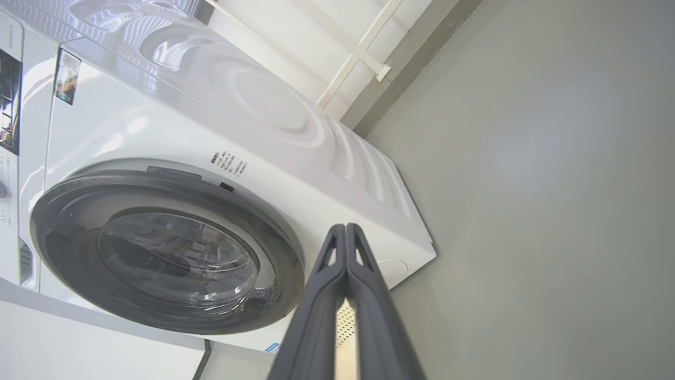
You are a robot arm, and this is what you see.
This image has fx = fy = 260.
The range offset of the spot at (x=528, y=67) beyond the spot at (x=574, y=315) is 26cm.
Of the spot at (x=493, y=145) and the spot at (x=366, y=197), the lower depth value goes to the spot at (x=366, y=197).
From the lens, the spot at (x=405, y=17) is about 108cm away.
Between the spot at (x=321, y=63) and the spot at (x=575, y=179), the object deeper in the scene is the spot at (x=321, y=63).
